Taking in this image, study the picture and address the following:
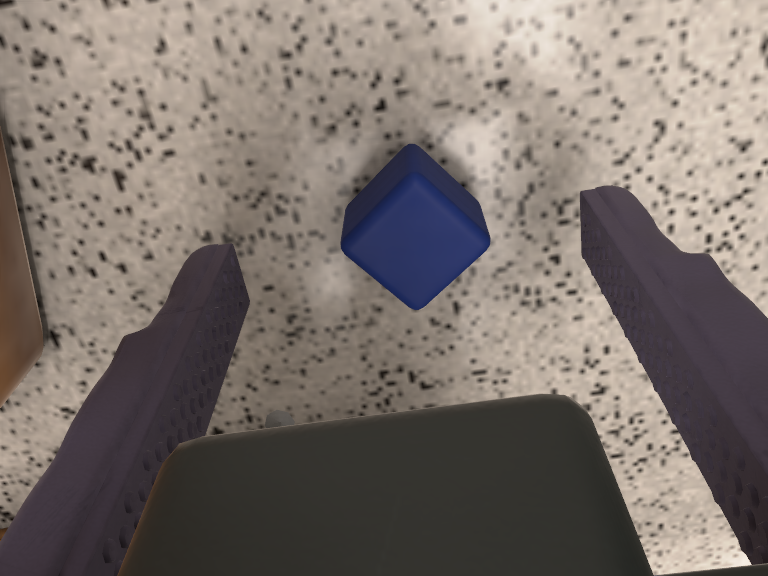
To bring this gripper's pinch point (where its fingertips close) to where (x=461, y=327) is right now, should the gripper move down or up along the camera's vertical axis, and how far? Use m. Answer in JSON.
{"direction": "down", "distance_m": 0.021}

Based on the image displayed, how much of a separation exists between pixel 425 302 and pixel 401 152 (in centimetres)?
3.9

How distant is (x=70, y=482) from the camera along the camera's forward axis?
0.099 metres

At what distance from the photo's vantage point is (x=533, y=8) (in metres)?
0.172

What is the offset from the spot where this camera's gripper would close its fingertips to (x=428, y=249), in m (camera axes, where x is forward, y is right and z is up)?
(0.003, 0.005, 0.000)

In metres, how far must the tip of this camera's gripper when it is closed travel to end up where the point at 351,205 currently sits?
0.028

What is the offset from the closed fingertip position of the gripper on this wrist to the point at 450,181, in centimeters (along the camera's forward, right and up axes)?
(1.4, 1.2, 1.8)

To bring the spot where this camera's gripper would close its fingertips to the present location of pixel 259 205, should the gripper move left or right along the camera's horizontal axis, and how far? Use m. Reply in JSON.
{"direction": "left", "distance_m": 0.040}

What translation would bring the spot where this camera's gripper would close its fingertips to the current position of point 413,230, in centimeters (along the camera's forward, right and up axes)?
(0.1, 0.1, 0.4)

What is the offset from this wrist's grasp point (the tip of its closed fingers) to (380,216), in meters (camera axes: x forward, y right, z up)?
(-0.001, -0.007, 0.008)

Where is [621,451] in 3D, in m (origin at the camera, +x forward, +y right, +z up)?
(0.237, 0.080, -0.055)

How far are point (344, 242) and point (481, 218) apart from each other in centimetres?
3.6

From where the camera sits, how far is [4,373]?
0.189 metres

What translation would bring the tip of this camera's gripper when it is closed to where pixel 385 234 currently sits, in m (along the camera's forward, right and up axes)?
(0.001, -0.005, 0.003)

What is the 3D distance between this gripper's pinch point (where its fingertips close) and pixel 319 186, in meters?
0.039

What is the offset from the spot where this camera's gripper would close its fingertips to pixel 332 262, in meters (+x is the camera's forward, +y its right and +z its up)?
(0.036, -0.021, -0.002)

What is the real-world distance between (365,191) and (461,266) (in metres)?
0.034

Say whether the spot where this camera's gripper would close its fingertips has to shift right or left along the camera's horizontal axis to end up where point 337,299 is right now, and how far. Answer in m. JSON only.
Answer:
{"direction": "left", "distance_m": 0.020}

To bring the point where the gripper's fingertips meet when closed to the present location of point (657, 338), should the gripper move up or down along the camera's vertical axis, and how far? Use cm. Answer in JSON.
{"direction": "down", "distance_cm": 1.8}

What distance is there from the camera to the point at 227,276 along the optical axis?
157 millimetres
